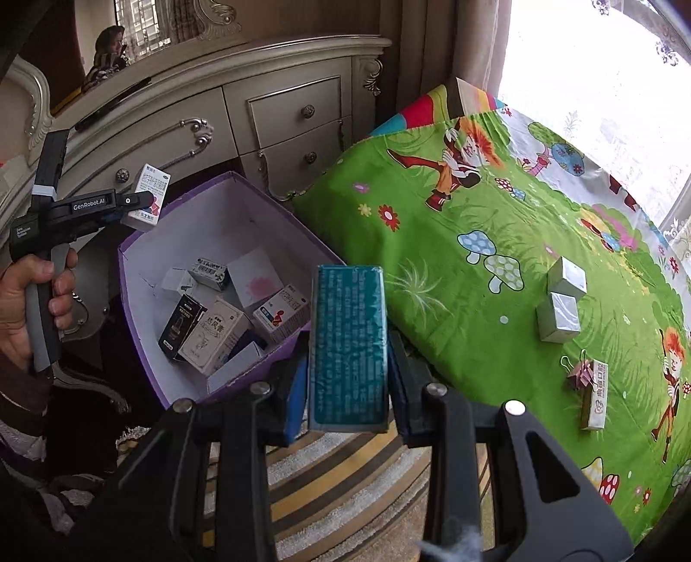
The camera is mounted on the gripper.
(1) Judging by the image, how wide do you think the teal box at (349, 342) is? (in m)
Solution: Roughly 0.029 meters
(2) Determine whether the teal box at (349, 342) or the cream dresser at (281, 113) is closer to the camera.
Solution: The teal box
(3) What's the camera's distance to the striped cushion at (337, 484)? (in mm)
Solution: Roughly 120 millimeters
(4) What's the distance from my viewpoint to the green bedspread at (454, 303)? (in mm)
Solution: Roughly 252 millimeters
